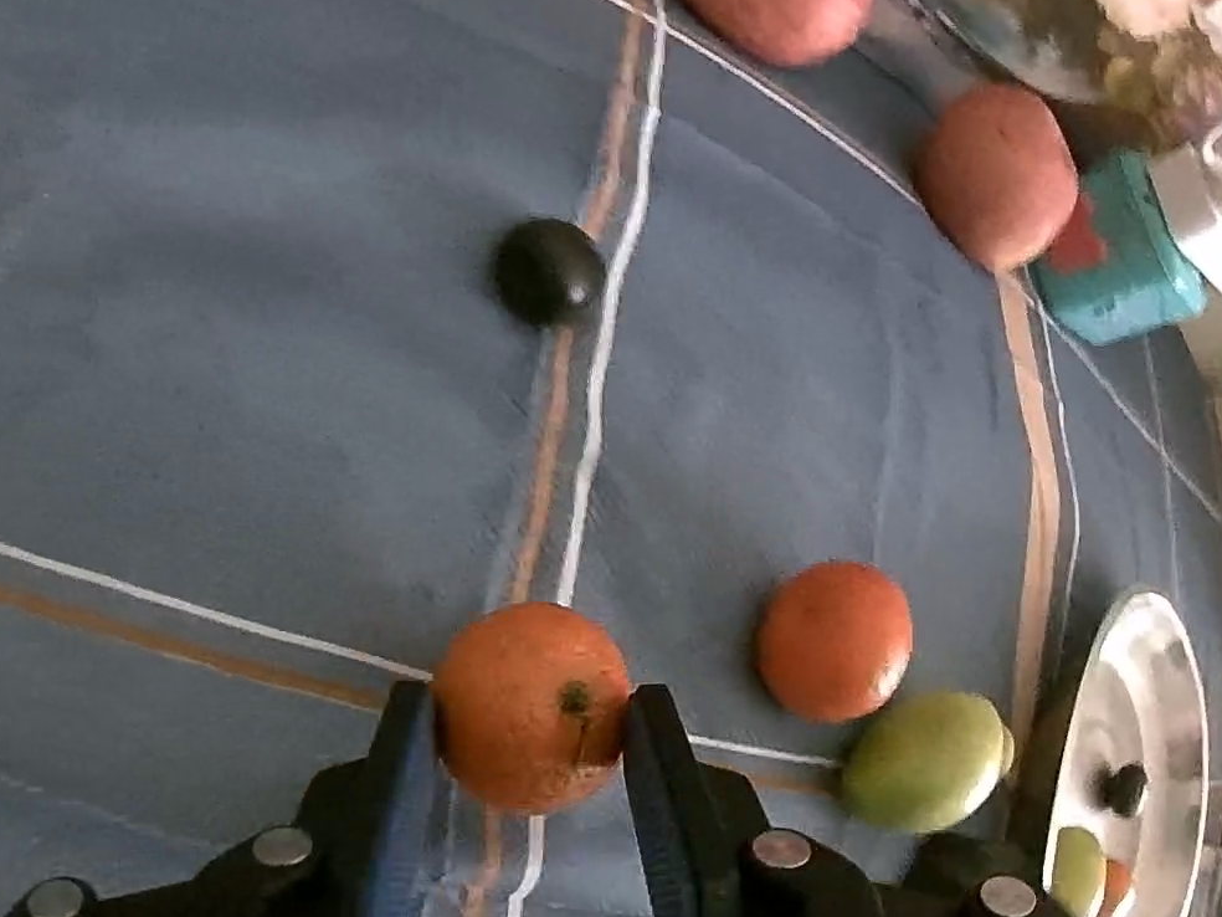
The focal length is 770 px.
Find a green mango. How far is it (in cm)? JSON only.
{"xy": [932, 757], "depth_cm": 17.0}
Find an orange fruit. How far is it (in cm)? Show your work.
Pixel: (532, 690)
Endpoints: (519, 604), (548, 810)
Size in pixels = √((548 − 519)² + (810 − 604)²) = 208 px
Physical size ≈ 3.5 cm
Depth = focal length × physical size ÷ size in pixels = 770 × 3.5 ÷ 208 = 13.0 cm
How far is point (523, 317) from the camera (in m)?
0.173
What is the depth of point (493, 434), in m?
0.165
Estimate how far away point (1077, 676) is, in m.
0.234
